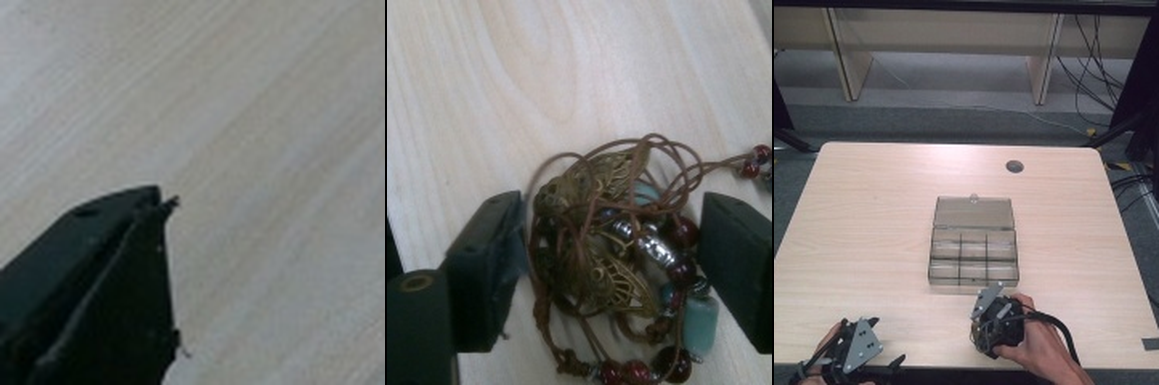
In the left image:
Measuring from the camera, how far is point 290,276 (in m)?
0.148

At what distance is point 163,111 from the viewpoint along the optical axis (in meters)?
0.183

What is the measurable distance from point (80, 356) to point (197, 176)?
94 millimetres

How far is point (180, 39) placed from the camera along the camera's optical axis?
0.192 metres

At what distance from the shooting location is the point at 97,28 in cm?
20.5

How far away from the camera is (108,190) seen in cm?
17.8

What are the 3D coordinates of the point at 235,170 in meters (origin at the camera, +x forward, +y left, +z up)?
(0.166, -0.010, 0.005)

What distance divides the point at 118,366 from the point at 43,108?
0.397 feet

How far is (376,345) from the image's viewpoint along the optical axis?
0.134m

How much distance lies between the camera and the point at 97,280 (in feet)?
0.273

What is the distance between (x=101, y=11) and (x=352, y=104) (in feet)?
0.262

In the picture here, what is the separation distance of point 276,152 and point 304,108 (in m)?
0.012

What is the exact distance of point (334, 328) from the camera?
139 millimetres

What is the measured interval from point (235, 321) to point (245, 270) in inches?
0.43

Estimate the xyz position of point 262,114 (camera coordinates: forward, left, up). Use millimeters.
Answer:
(170, -16, 18)

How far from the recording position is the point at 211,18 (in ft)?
0.629

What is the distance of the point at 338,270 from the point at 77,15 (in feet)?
0.355

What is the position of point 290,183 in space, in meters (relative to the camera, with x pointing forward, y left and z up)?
(0.158, -0.021, 0.002)
